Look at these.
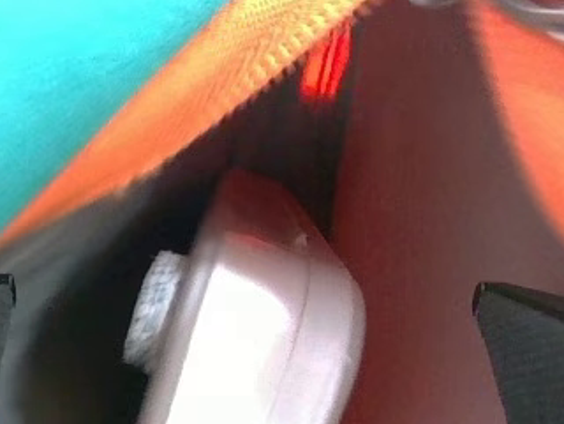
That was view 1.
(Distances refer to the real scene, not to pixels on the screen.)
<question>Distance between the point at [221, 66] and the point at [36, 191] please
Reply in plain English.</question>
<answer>~2.5 centimeters</answer>
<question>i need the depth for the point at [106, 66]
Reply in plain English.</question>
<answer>It's roughly 6.8 centimeters from the lens.</answer>
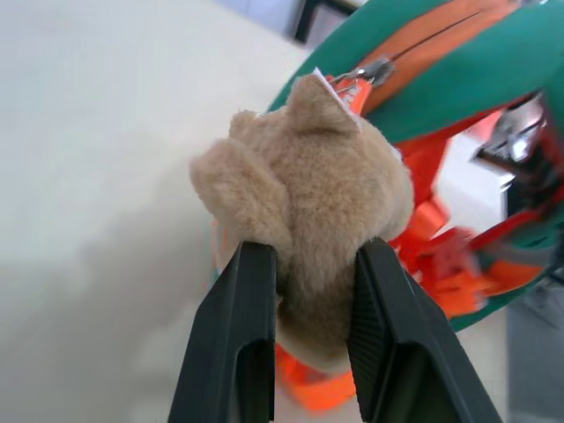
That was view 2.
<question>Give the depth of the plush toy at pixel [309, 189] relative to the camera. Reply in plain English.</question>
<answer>Maybe 8.3 centimeters.</answer>
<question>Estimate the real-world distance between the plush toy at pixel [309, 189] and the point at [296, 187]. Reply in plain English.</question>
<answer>I'd say 0.3 centimeters.</answer>
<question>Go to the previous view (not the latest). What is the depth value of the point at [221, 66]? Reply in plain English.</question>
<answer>Its depth is about 7.9 centimeters.</answer>
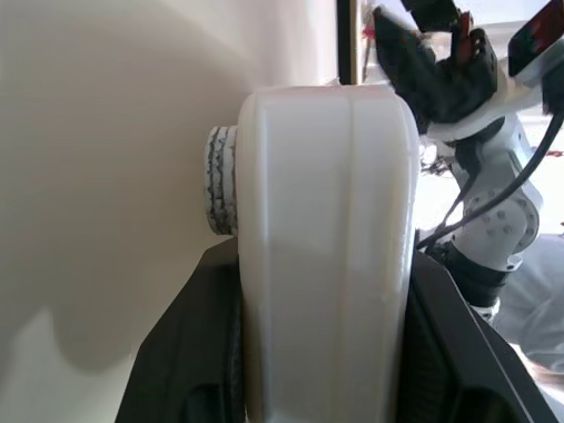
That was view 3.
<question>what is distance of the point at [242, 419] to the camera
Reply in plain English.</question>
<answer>It's about 6.8 centimeters away.</answer>
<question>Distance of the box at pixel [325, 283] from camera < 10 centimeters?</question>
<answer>yes</answer>
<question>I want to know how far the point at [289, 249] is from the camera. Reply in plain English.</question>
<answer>The camera is 6.3 centimeters from the point at [289, 249].</answer>
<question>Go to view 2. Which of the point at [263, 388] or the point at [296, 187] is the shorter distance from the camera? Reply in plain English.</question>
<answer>The point at [263, 388] is closest.</answer>
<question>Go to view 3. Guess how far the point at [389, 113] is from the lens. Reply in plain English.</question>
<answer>Close to 6.3 centimeters.</answer>
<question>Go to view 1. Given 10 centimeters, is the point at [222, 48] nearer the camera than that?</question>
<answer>yes</answer>
